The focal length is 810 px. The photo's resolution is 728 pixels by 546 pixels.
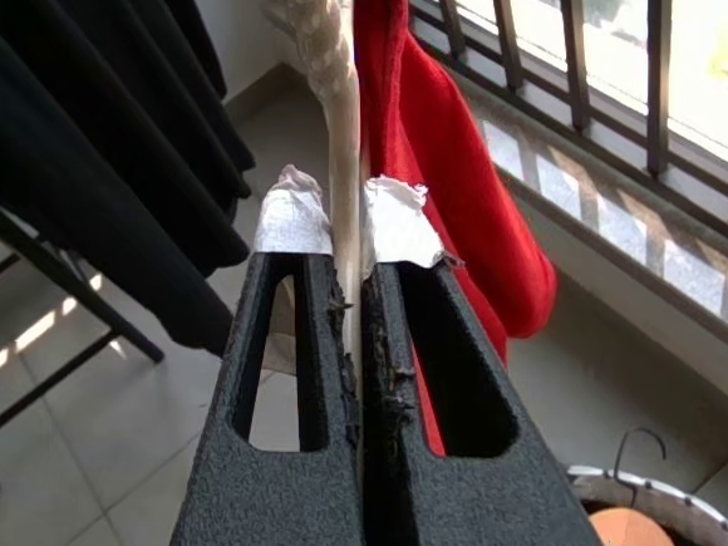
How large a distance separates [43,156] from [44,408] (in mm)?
1194

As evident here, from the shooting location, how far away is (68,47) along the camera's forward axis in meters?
0.649

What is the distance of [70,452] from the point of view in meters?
1.579

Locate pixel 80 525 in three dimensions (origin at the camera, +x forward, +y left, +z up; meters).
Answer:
(1.485, 0.532, -0.472)

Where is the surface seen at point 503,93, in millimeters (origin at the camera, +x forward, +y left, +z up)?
(1255, -209, 276)

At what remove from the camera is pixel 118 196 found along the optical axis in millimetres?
697

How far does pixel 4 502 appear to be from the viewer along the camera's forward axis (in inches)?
61.67

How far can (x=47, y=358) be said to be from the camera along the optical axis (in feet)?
5.674

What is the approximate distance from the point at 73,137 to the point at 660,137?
70.1cm

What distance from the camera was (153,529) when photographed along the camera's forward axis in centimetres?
142.9

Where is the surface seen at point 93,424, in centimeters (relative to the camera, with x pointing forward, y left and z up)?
(159.3, 54.6, -30.5)

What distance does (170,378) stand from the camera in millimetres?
1591

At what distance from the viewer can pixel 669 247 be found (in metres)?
1.108

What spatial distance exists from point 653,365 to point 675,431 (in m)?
0.107

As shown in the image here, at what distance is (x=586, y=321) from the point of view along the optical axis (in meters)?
1.400

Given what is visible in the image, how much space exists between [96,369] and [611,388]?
39.63 inches

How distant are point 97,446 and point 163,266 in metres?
0.939
